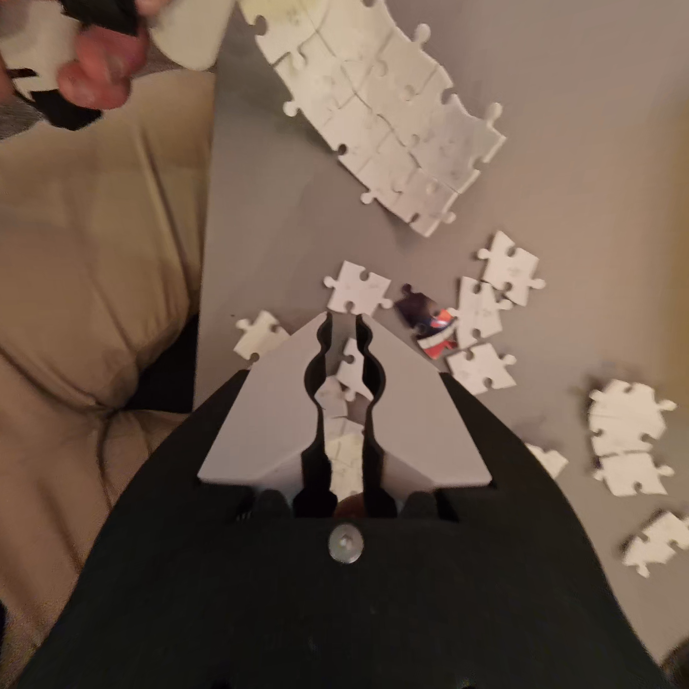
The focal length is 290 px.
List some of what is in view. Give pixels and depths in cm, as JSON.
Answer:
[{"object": "joined puzzle strip", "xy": [391, 112], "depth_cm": 14.2}]

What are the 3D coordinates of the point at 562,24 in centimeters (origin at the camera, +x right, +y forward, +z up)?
(11.3, 15.1, 16.7)

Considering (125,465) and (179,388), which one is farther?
(179,388)

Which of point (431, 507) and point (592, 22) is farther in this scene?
point (592, 22)

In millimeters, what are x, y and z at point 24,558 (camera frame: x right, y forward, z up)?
(-225, 203, -150)

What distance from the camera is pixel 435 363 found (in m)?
0.170

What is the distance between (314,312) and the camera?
0.171 meters

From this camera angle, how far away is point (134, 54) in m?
0.132

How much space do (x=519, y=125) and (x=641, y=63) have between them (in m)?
0.067

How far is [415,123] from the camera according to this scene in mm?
141

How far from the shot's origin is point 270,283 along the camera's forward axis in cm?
17.0

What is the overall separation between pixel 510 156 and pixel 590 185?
0.152ft

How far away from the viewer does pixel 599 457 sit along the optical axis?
17.0cm

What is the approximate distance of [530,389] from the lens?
0.169 meters

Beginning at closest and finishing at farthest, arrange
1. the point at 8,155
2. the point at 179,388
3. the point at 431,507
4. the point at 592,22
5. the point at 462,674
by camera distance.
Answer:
the point at 462,674 < the point at 431,507 < the point at 592,22 < the point at 8,155 < the point at 179,388

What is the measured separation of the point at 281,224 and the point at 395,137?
7.5cm

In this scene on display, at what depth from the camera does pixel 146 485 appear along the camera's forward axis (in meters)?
0.062

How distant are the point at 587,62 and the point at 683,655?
0.348 meters
